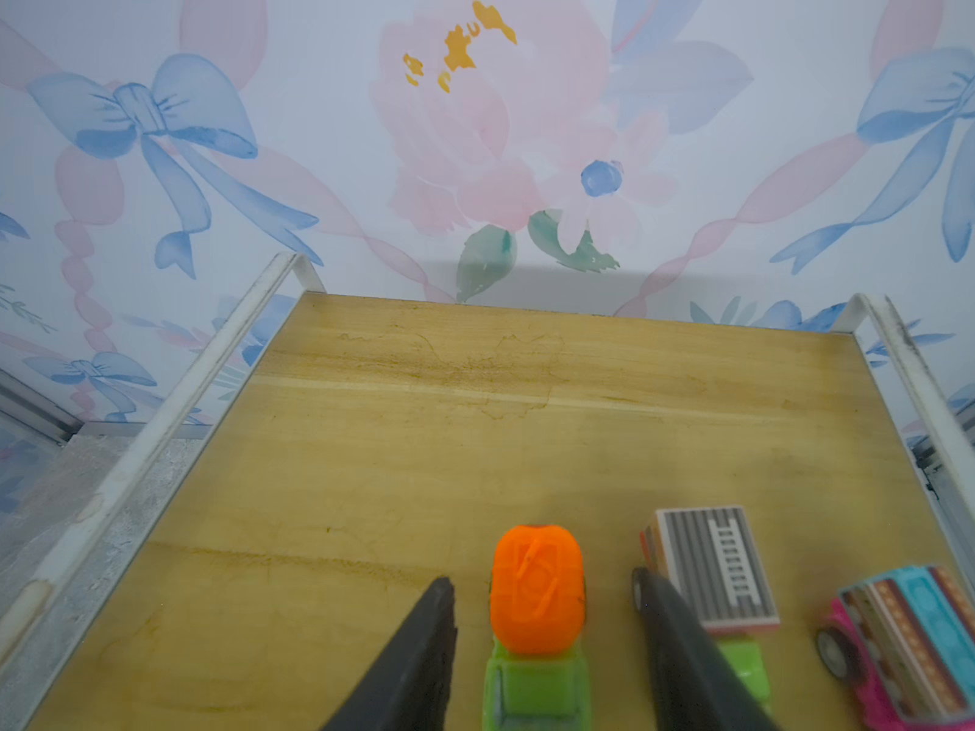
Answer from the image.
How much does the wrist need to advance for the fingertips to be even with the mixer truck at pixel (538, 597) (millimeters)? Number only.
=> 8
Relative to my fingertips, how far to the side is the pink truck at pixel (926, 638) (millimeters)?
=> right: 96
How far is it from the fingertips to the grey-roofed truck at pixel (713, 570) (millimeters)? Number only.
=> 47
